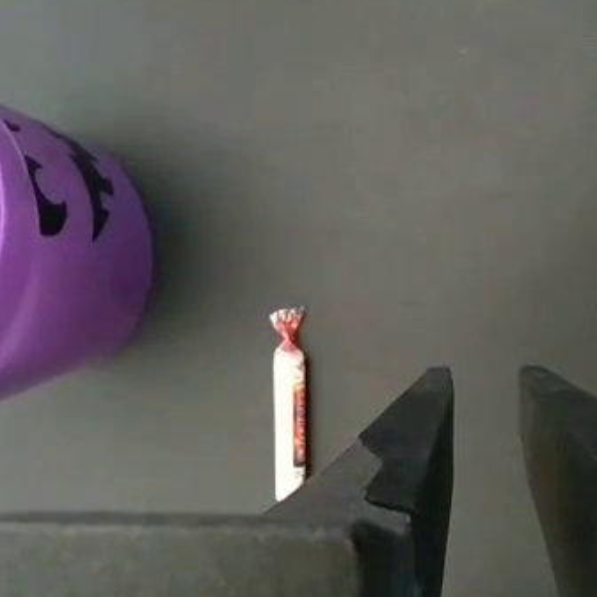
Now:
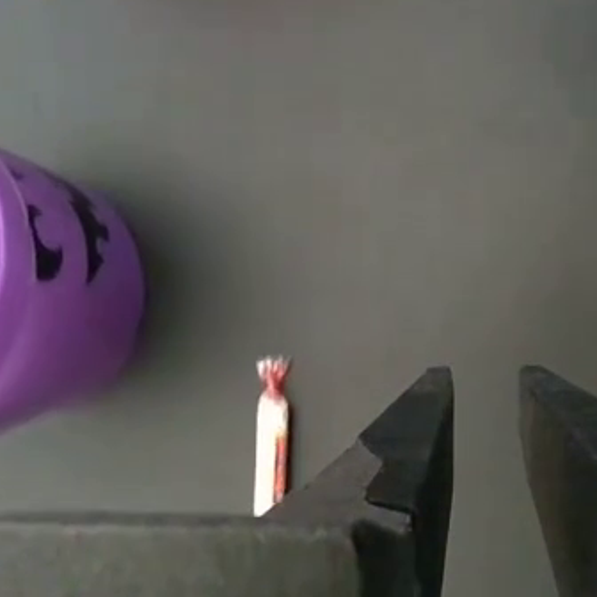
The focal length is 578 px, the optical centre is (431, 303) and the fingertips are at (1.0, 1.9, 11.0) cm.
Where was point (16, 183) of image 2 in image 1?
[15, 137]
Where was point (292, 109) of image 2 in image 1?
[295, 51]
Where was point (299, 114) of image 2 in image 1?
[302, 57]
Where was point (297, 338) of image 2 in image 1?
[310, 288]
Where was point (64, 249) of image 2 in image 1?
[68, 204]
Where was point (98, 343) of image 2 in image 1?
[108, 303]
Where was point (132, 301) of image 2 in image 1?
[140, 255]
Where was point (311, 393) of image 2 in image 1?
[326, 343]
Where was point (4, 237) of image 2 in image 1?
[4, 197]
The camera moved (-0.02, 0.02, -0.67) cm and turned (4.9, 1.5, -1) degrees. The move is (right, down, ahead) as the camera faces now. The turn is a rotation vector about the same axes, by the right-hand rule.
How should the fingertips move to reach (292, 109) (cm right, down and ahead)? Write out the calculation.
Match in image 1: (295, 51)
Lens distortion: small
Without the rotation = (295, 51) rotated by (-4.9, -1.5, 1) degrees = (288, 104)
Shift in y = 104 − 109 = -5 px, too small to triangulate
Depth by eye ≈ 25.0 cm
Right of the camera = (x − centre x) × depth / focal length = (292 − 431) × 25.0 / 578 = -6.0 cm
Down from the camera = (y − centre y) × depth / focal length = (109 − 303) × 25.0 / 578 = -8.4 cm
From the fingertips = (right, down, depth) − fingertips = (-6.0, -8.4, 25.0) − (1.0, 1.9, 11.0) = (-7.0, -10.3, 14.0) cm
Between the fingers? no
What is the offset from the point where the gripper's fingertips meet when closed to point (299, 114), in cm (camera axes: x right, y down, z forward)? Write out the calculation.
Match in image 1: (302, 57)
Lens distortion: small
Without the rotation = (302, 57) rotated by (-4.9, -1.5, 1) degrees = (294, 110)
Shift in x = 294 − 299 = -5 px, too small to triangulate
Depth by eye ≈ 24.9 cm
Right of the camera = (x − centre x) × depth / focal length = (299 − 431) × 24.9 / 578 = -5.7 cm
Down from the camera = (y − centre y) × depth / focal length = (114 − 303) × 24.9 / 578 = -8.1 cm
From the fingertips = (right, down, depth) − fingertips = (-5.7, -8.1, 24.9) − (1.0, 1.9, 11.0) = (-6.7, -10.0, 13.9) cm
Between the fingers? no
